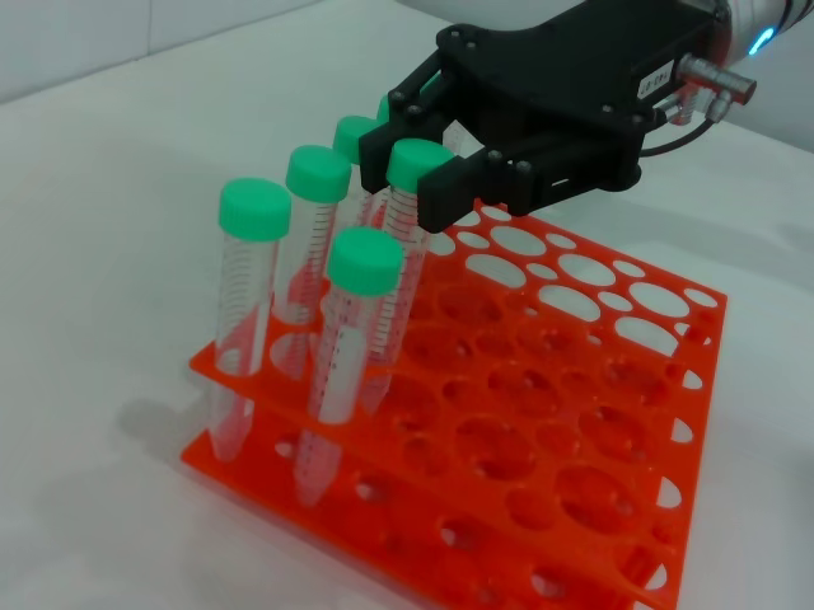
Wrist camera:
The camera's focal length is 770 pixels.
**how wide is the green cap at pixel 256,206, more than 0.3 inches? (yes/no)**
yes

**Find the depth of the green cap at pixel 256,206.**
8.7 inches

